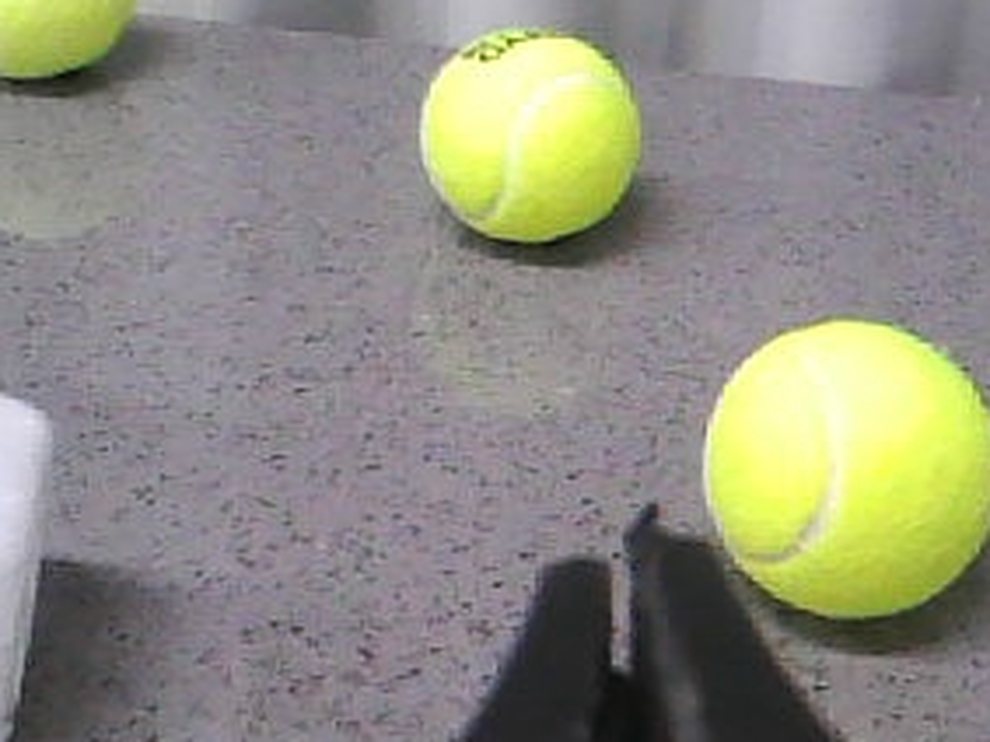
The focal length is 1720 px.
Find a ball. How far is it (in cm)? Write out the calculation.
Pixel: (848, 439)
Edge pixels: (745, 363), (956, 573)
Size in pixels = sqrt((956 - 745)^2 + (573 - 363)^2) = 298 px
Actual size ≈ 6.5 cm
Depth = focal length * actual size / size in pixels = 1720 * 6.5 / 298 = 37.5 cm
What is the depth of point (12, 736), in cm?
34.8
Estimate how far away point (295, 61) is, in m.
0.659
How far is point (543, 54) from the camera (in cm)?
52.7
